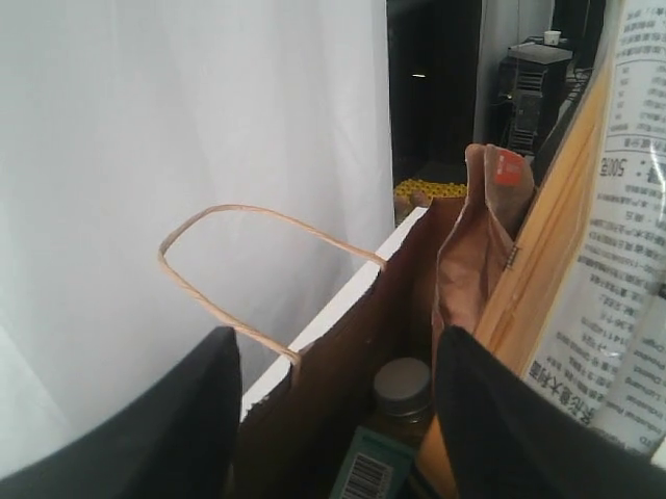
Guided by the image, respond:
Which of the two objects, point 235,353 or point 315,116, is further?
point 315,116

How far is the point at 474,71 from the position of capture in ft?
7.243

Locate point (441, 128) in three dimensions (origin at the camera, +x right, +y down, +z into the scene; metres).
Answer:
(0.512, -0.455, 2.387)

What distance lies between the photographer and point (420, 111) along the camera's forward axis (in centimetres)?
236.4

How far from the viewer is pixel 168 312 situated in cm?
51.9

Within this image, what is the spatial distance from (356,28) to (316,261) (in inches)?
13.17

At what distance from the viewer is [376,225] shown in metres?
0.872

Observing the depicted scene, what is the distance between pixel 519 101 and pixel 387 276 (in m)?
2.471

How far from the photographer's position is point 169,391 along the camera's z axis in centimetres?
8.7

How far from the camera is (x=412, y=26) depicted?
2036 mm

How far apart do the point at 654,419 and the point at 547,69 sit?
98.60 inches

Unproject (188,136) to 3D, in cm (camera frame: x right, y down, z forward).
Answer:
(-13.8, -8.7, 49.8)

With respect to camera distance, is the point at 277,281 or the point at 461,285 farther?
the point at 277,281

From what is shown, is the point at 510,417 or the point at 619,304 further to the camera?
the point at 619,304

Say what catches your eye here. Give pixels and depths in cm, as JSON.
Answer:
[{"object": "loop handle", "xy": [240, 222], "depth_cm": 59.6}]

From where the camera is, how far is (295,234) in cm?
70.3

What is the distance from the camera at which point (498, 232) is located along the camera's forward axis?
19.9 centimetres

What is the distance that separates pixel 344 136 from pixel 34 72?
45.4 cm
